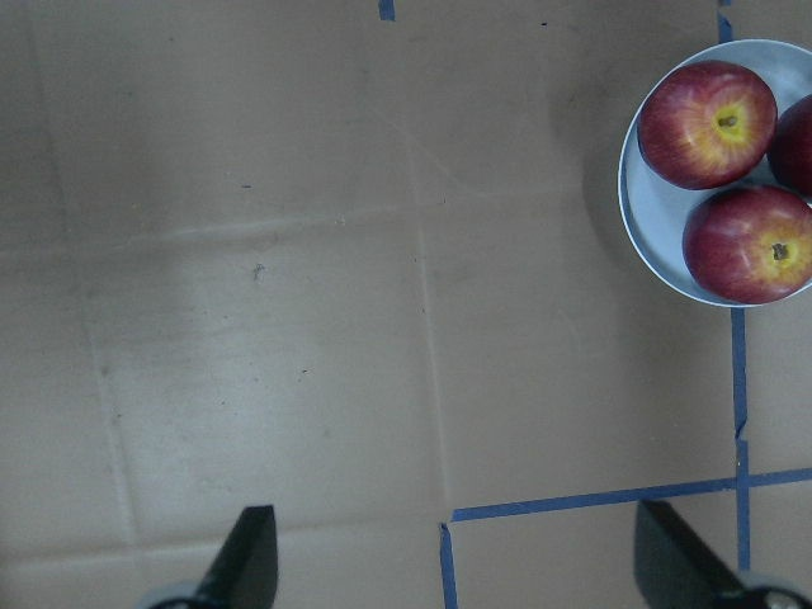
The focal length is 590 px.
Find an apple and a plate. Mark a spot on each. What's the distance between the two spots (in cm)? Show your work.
Apple: at (706, 127), depth ≈ 35.1 cm
Plate: at (655, 208), depth ≈ 42.0 cm
Difference in the image plane ≈ 3.7 cm
Depth difference = 42.0 - 35.1 = 6.9 cm
Straight-line distance = sqrt(difference in the image plane^2 + depth difference^2) = sqrt(3.7^2 + 6.9^2) = 7.8 cm
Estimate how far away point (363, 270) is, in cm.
43.0
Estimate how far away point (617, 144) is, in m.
0.421
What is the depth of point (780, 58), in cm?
40.1
